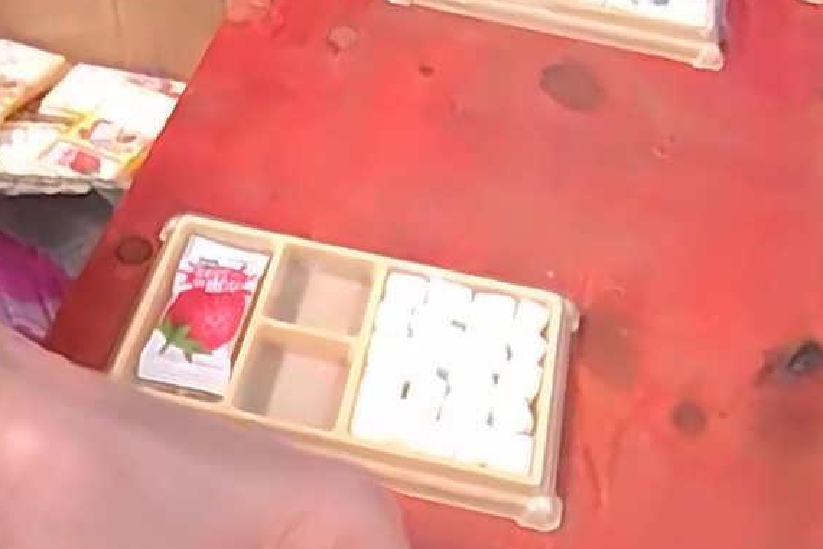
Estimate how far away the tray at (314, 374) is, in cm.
28.8
